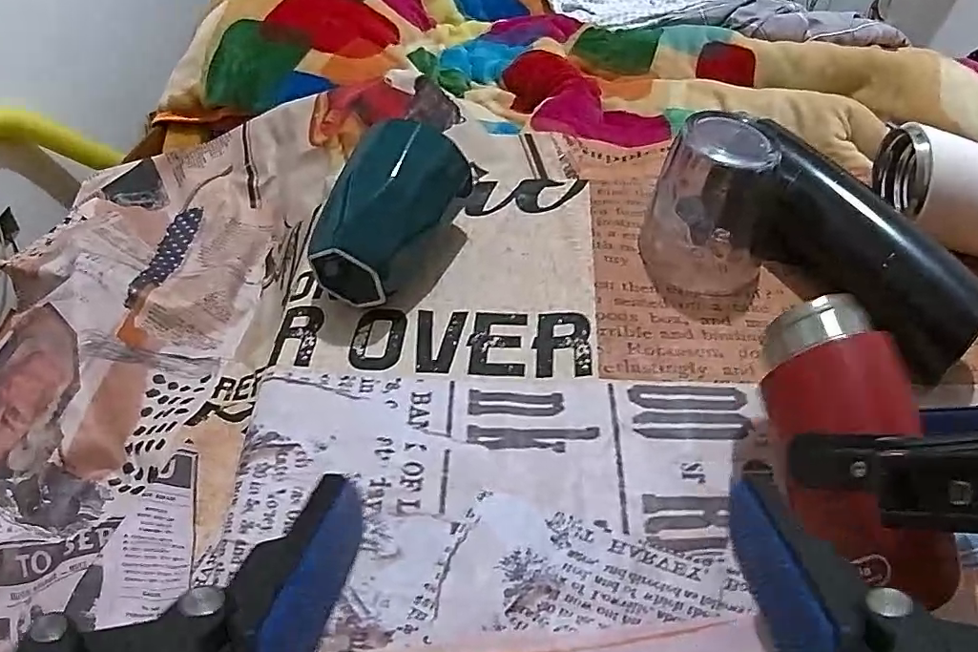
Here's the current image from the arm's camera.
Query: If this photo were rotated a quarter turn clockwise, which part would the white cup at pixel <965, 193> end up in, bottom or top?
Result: bottom
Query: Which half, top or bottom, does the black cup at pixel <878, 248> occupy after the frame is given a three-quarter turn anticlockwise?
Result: bottom
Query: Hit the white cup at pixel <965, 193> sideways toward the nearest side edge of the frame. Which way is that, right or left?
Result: right
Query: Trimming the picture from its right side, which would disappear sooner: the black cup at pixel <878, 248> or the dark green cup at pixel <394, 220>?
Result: the black cup
